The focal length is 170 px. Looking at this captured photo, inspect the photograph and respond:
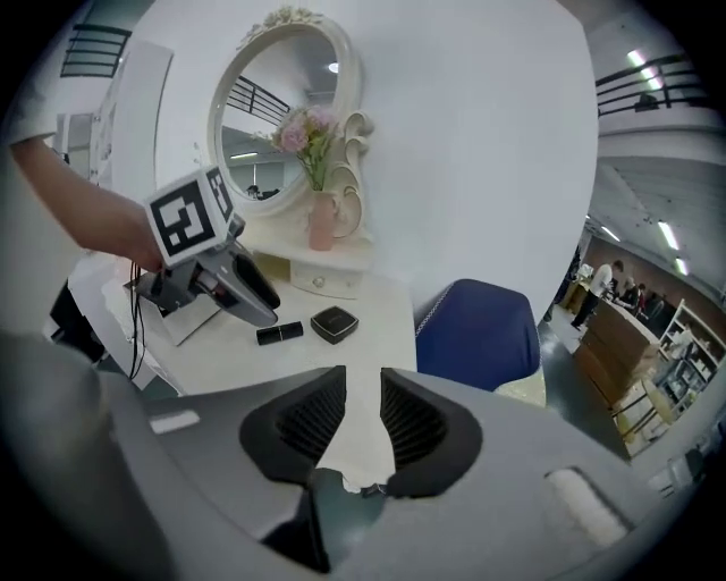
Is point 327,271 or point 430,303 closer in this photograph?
point 327,271

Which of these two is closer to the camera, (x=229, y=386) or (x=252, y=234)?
(x=229, y=386)

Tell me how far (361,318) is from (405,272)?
22.8cm

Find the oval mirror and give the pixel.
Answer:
(284,98)

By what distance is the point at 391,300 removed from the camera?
1.318 feet

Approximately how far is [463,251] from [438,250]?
72 mm

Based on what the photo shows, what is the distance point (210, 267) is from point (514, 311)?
68.1cm

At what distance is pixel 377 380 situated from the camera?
0.22m

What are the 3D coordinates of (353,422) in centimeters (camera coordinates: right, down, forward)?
(-1.0, 15.6, 16.5)

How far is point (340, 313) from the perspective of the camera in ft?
1.02

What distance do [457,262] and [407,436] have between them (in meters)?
0.47

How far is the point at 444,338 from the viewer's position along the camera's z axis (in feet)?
1.50

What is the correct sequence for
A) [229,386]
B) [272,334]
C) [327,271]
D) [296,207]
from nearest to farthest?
1. [229,386]
2. [272,334]
3. [327,271]
4. [296,207]

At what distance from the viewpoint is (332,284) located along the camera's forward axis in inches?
14.42

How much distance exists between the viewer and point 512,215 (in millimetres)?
357

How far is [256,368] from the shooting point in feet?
0.69

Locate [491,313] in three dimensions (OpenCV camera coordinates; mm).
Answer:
(383, 83, 434)

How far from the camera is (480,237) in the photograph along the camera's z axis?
0.41 meters
